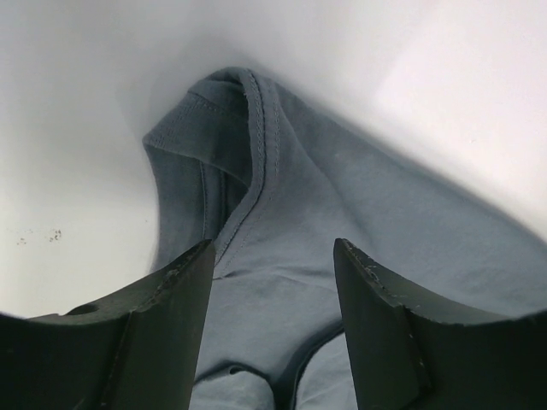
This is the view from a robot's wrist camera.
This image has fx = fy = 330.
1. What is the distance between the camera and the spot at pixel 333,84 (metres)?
Roughly 0.147 m.
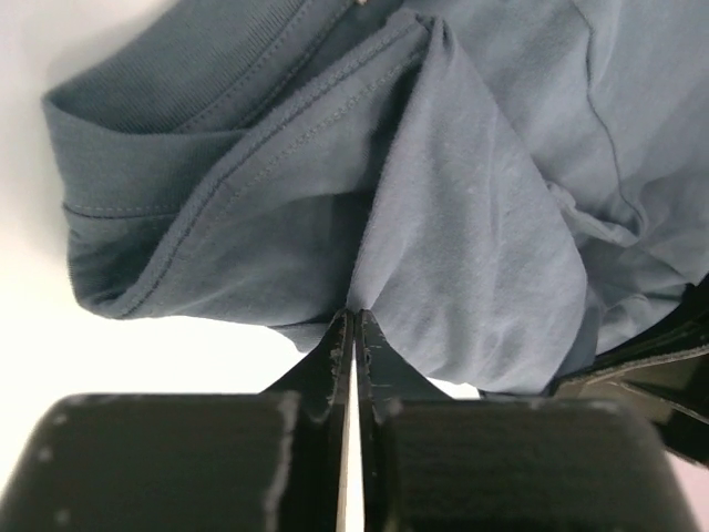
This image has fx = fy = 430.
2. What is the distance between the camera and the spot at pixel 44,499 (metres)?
Roughly 0.030 m.
